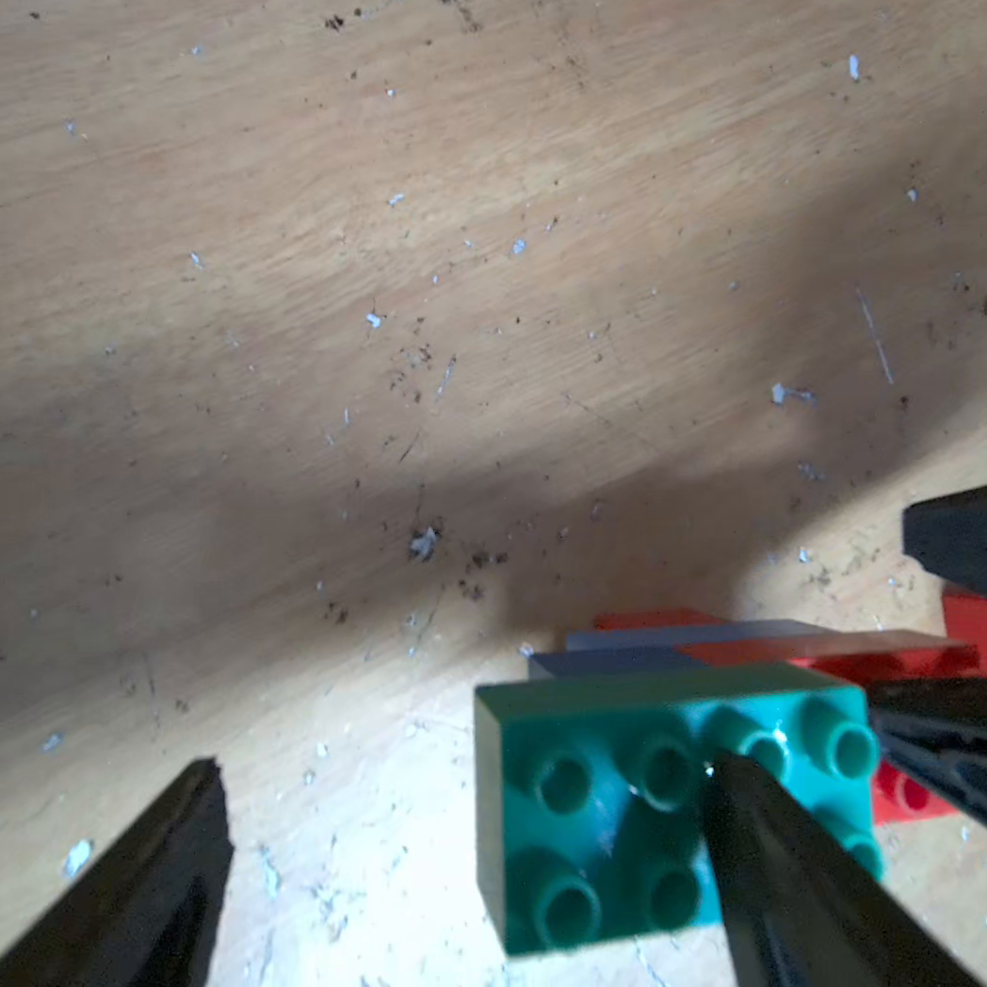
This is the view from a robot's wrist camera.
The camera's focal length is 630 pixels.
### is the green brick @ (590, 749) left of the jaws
No

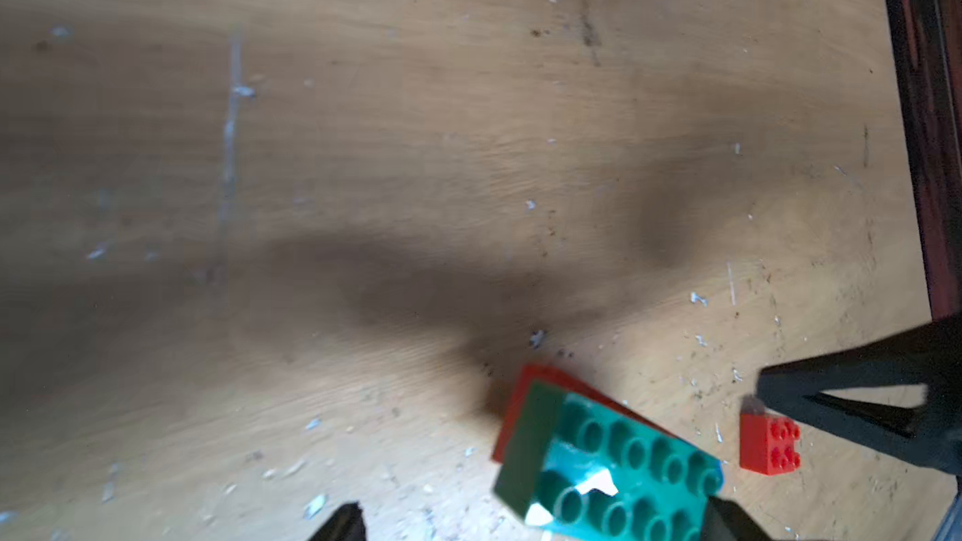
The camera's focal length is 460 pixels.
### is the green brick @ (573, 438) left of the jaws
No

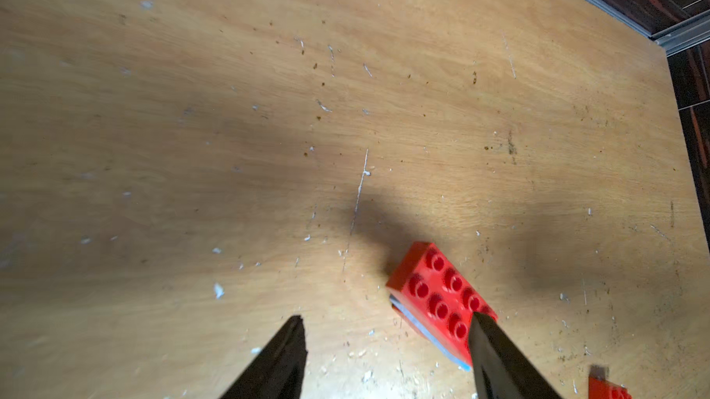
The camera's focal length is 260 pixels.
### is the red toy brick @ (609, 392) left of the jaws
No

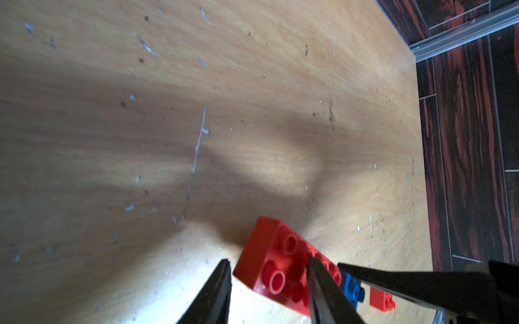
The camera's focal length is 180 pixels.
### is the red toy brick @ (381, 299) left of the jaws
No

